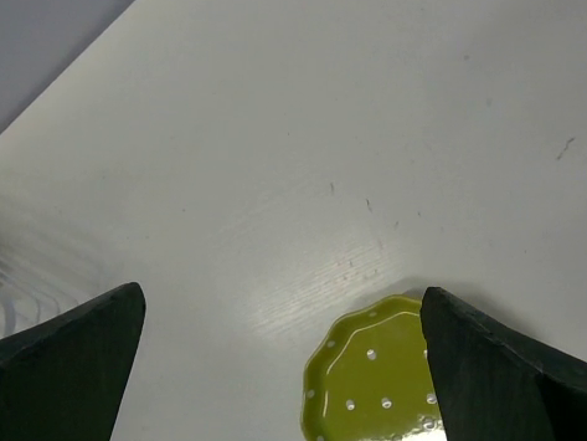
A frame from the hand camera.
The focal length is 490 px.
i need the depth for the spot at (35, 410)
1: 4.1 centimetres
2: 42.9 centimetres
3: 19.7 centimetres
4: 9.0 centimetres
4
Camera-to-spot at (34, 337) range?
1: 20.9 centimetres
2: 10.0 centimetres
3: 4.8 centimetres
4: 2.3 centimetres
2
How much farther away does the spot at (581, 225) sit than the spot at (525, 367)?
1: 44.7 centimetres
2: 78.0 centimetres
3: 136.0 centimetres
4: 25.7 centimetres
4
